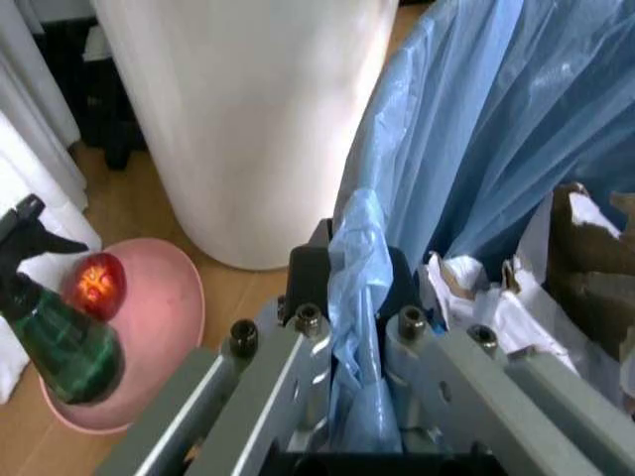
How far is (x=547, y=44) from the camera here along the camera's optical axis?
0.156m

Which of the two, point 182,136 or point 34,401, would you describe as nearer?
point 182,136

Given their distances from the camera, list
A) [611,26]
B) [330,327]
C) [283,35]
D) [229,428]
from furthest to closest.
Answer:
1. [283,35]
2. [611,26]
3. [330,327]
4. [229,428]

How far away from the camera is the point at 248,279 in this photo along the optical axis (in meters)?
0.509

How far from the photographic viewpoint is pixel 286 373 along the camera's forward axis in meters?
0.075

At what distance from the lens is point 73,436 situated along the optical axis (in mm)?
400

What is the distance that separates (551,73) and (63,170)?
22.40 inches

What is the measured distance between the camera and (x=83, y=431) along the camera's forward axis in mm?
403

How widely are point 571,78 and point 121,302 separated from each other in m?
0.510

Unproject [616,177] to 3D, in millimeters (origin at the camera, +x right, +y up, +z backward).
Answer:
(172, 27, -183)

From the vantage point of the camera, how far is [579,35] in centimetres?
15.2

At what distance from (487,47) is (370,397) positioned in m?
0.131

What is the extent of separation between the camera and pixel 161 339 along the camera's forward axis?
448 mm

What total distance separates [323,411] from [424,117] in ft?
0.378

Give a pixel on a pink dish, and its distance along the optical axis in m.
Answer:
(149, 328), 0.453 m

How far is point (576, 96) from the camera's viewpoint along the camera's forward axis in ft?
0.551

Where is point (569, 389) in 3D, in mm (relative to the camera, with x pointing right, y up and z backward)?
(54, -24, -68)

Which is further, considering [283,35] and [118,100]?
[118,100]
